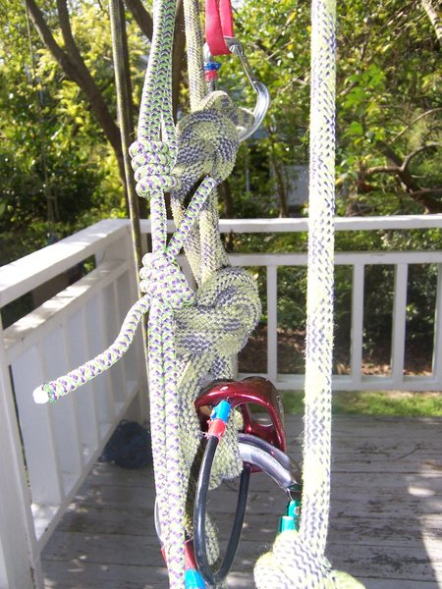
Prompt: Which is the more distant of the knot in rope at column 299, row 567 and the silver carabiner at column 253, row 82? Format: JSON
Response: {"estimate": "silver carabiner"}

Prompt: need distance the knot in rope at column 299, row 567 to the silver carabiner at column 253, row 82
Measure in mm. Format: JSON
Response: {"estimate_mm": 294}

